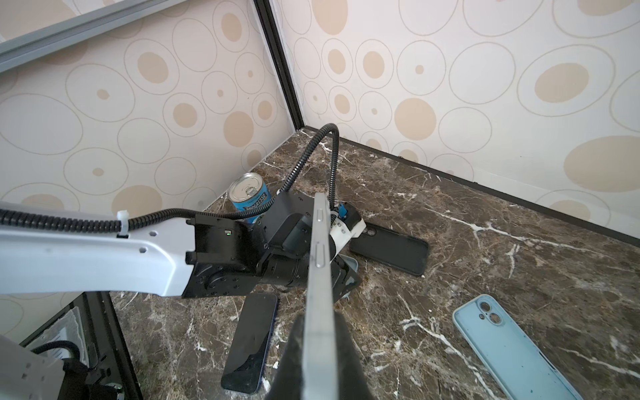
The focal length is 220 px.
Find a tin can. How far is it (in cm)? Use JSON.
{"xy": [247, 193], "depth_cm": 49.5}
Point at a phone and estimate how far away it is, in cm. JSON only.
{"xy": [525, 374], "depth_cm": 30.4}
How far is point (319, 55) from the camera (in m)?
0.617
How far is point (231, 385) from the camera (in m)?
0.368
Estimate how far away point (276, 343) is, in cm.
39.7
